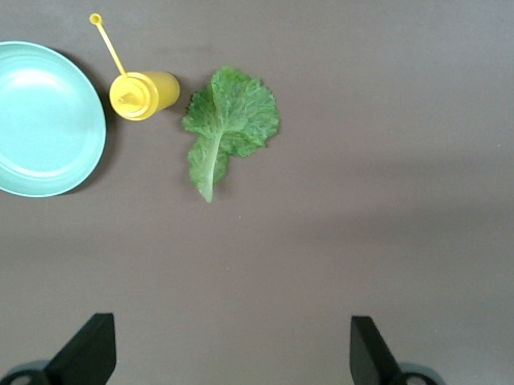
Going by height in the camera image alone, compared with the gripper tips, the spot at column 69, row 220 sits higher.
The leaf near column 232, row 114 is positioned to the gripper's left.
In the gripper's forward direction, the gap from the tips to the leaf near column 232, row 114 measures 37.2 cm.
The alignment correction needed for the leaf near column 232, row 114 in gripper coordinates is 2.6 cm left and 10.1 cm up.
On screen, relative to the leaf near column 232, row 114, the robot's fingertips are lower.
